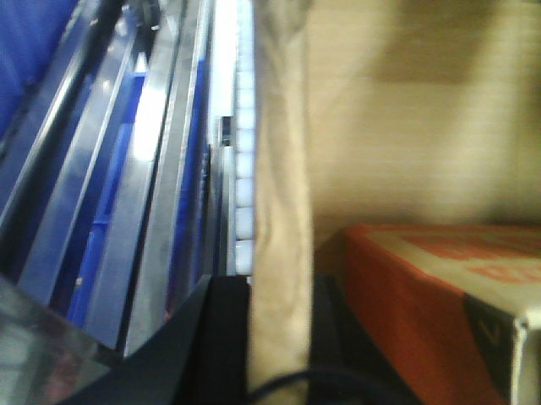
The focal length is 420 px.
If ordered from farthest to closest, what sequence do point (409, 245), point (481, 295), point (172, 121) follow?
point (172, 121) > point (409, 245) > point (481, 295)

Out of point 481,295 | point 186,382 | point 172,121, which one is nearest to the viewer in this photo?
point 186,382

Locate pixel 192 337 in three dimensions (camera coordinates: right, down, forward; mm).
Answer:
(-13, 29, 80)

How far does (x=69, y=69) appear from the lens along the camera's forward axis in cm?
50.1

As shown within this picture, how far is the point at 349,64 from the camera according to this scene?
0.872 ft

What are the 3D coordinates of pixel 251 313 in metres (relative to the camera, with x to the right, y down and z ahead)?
(-0.002, 0.023, 0.074)

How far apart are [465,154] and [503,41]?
0.077m

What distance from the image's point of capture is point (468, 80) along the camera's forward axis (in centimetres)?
26.6

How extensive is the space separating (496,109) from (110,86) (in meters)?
0.422

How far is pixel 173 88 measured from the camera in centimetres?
48.9

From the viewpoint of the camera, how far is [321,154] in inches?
10.34

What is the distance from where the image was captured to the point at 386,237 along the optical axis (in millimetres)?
225

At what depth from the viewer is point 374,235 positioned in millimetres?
227

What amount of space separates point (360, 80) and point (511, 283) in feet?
0.509

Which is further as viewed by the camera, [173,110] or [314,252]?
[173,110]

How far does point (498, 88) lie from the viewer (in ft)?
0.875

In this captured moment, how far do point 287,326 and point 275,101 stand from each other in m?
0.042

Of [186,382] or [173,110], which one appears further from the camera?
[173,110]

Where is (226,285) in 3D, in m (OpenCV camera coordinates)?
(-0.009, 0.026, 0.107)

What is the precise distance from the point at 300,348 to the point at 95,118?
0.453 m

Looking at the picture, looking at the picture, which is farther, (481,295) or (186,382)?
(481,295)

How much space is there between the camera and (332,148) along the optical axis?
262 millimetres

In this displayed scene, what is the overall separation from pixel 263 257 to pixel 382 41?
230 millimetres
